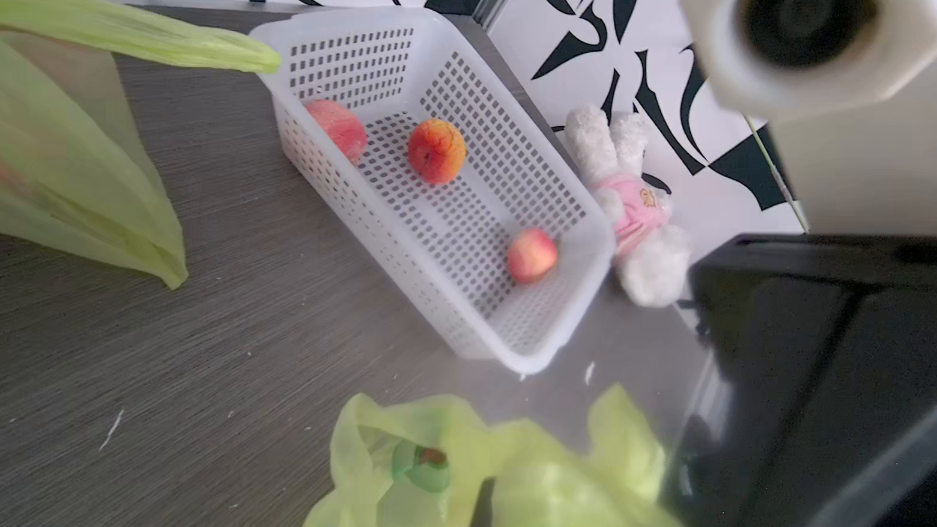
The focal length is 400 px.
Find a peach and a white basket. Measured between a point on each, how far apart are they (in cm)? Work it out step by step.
Peach: pixel (435, 141), depth ≈ 45.1 cm
White basket: pixel (387, 60), depth ≈ 46.0 cm
Offset in the image plane ≈ 10.5 cm
Depth offset = 46.0 − 45.1 = 0.9 cm
Straight-line distance = √(offset in the image plane² + depth offset²) = √(10.5² + 0.9²) = 10.5 cm
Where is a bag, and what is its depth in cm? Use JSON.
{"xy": [30, 161], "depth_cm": 20.6}
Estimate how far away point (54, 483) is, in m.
0.228
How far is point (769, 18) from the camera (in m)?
0.072
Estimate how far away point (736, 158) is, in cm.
64.9
